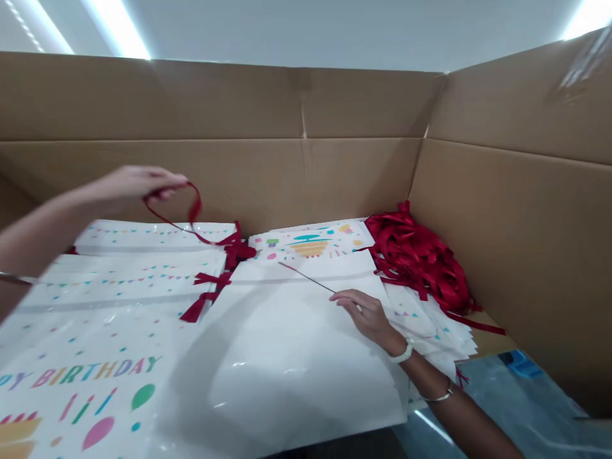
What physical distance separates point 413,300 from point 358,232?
1.131 feet

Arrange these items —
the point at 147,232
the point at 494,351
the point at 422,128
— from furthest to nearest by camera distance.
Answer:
the point at 147,232 > the point at 422,128 > the point at 494,351

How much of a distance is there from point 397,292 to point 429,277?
0.362 feet

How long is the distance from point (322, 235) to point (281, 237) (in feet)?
0.48

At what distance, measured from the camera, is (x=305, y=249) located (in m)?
0.68

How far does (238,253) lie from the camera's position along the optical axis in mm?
644

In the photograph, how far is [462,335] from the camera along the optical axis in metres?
0.37

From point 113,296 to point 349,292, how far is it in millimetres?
572

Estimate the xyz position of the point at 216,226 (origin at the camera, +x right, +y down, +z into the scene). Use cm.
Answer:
(-27.1, -1.1, 68.2)

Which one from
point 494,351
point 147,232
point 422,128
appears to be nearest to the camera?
point 494,351

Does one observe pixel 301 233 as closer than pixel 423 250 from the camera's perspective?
No

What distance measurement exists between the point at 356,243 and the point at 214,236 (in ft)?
1.45

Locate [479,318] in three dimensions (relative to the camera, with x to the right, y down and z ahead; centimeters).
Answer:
(41.4, 28.6, 41.2)

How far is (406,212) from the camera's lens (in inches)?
27.64

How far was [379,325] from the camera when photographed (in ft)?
0.98

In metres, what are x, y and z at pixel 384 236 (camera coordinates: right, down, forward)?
(0.254, 0.031, 0.611)

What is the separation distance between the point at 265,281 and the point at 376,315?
12.96 inches

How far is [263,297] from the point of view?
50.4 cm

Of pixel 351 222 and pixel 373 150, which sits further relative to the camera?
pixel 351 222

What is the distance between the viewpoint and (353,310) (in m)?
0.31

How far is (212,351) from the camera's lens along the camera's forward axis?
40.5 cm

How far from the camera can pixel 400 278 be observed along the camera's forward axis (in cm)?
50.5

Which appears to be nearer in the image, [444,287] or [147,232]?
[444,287]
